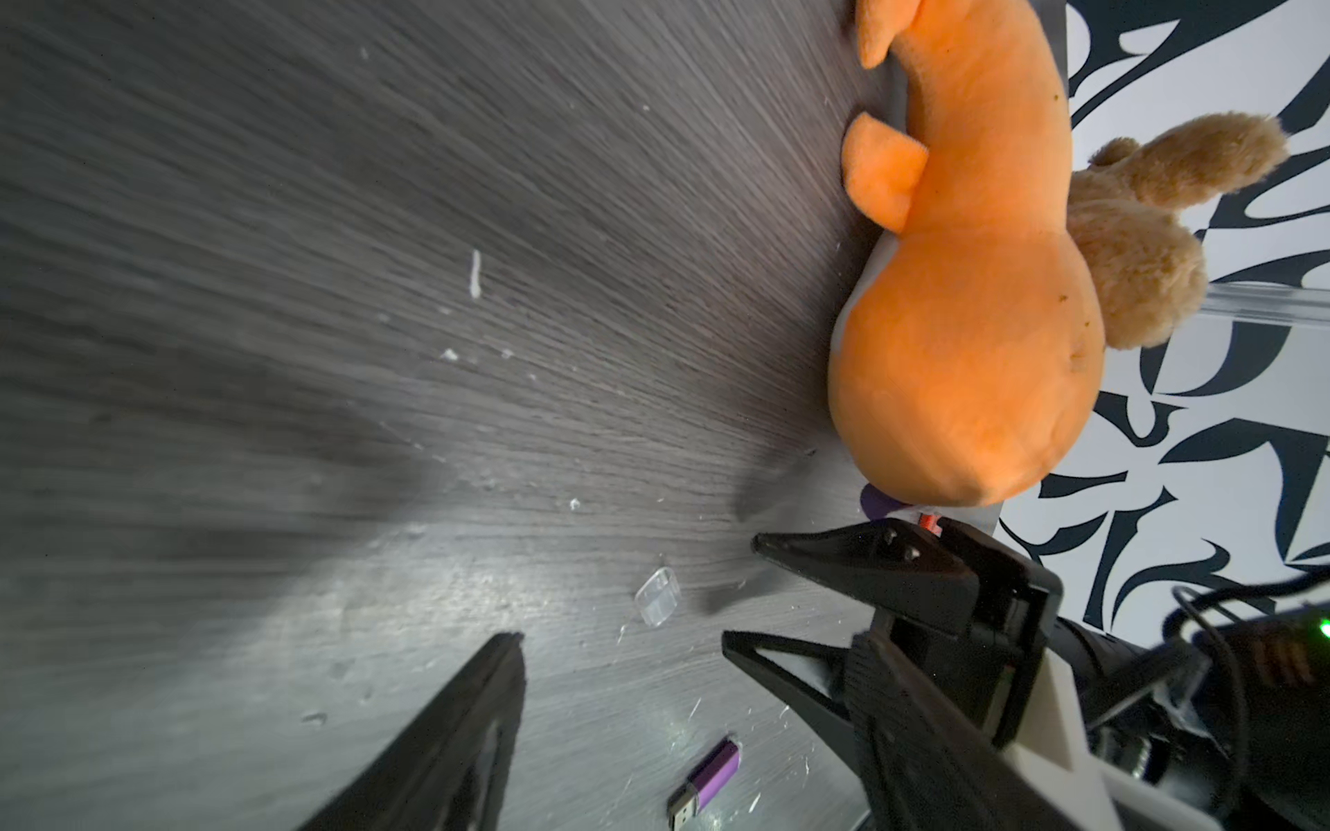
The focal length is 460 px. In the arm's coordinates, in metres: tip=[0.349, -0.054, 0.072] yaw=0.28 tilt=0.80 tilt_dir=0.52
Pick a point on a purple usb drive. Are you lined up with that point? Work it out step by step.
Purple usb drive: at (717, 769)
Where the gripper would land, going straight down: (540, 545)
Offset right in the picture ≈ 0.081 m
Offset up in the picture ≈ -0.157 m
Picture right, in the arm's axes = (cos(yaw), sin(yaw)) = (cos(0.28), sin(0.28)) = (0.961, 0.276)
Picture up, in the arm's axes = (-sin(yaw), cos(yaw)) = (-0.276, 0.961)
Move = offset right · picture right + offset up · picture up = 0.081 · (0.961, 0.276) + (-0.157) · (-0.276, 0.961) = (0.121, -0.129) m
Goal = tip + move = (0.349, -0.054) + (0.121, -0.129) = (0.470, -0.183) m
Distance to move = √(0.121² + (-0.129)²) = 0.177 m
Lined up (within 0.02 m)? 0.177 ≥ 0.02, so no
